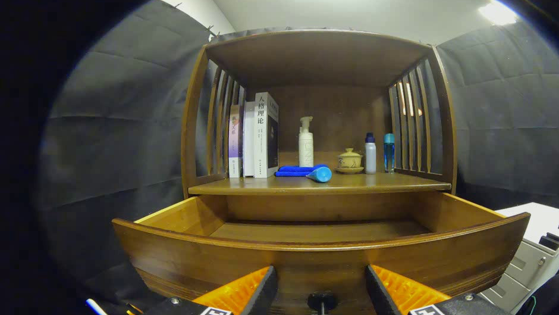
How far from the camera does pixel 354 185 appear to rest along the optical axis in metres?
0.325

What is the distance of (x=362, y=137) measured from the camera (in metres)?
0.638

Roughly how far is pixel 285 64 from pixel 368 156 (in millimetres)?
393

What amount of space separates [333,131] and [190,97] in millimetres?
475

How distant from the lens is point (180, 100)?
100.2 cm

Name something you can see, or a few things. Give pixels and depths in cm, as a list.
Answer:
- folded blue cloth (293, 169): 53.0 cm
- countertop (266, 186): 36.4 cm
- saucer (349, 171): 52.3 cm
- blue bottle (389, 152): 53.4 cm
- wooden cabinet (320, 113): 66.3 cm
- white pump bottle (305, 143): 56.1 cm

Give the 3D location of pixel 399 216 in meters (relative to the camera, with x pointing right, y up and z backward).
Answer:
(0.297, -0.162, -0.396)

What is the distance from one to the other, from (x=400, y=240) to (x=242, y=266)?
0.136m

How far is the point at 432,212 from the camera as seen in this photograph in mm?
294

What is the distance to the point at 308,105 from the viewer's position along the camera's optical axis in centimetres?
66.9

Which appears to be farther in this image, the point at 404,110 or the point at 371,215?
the point at 404,110

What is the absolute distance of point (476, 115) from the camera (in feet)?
2.255

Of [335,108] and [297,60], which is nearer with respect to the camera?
[297,60]

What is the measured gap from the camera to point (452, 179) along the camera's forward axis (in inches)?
10.23

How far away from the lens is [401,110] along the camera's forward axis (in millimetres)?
511

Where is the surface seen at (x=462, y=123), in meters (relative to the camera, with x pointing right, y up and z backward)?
(1.068, 0.306, -0.771)

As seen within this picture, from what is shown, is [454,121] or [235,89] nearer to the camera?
[454,121]

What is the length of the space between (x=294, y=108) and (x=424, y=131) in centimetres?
44.1
